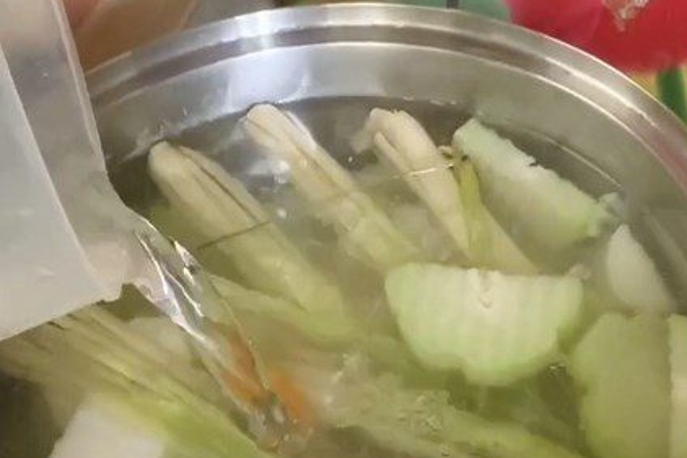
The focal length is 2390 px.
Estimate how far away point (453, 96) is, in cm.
72.6
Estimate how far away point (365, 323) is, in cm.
70.5
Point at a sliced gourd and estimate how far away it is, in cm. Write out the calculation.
Location: (482, 320)
Edge pixels: (393, 310), (573, 328)
Size in pixels = sqrt((573 - 393)**2 + (328 - 310)**2) = 181 px
True size ~ 5.3 cm
Depth = focal length * true size / size in pixels = 2390 * 5.3 / 181 = 70.0 cm
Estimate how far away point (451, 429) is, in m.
0.674
